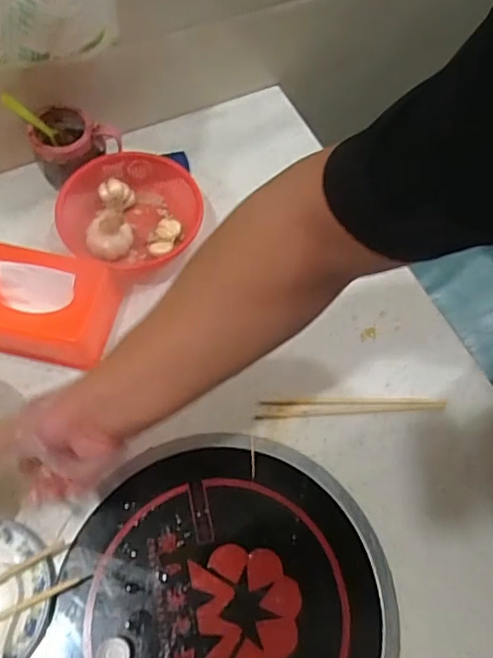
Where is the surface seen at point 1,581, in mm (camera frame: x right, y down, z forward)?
(-238, 244, 569)

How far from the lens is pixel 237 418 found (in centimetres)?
65.9

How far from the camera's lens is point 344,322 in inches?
28.43

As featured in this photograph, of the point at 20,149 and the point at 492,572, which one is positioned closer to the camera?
the point at 492,572

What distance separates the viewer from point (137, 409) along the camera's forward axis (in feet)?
1.491

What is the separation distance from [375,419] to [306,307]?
0.297 m

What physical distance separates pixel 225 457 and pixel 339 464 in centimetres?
12.9

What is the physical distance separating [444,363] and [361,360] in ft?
0.342

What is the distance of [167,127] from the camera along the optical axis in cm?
85.3

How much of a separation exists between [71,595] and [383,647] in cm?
31.3

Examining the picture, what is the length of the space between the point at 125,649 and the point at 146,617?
0.032m

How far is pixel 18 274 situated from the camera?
0.650m

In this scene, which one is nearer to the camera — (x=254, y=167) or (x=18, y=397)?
(x=18, y=397)

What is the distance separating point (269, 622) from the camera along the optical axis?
1.903ft

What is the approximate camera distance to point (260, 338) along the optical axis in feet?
1.400

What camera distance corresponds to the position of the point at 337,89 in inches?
41.32

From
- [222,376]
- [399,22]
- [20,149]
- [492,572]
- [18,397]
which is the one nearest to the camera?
[222,376]

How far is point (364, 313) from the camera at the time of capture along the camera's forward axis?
72.4 centimetres

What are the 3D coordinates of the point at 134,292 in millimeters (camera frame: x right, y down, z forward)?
(-142, -47, 724)

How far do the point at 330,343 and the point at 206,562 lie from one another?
28.8 cm

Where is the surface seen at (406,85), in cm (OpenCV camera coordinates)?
(32.9, -49.9, 112.2)

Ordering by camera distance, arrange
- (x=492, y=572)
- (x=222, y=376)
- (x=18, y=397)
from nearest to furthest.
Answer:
(x=222, y=376) → (x=492, y=572) → (x=18, y=397)
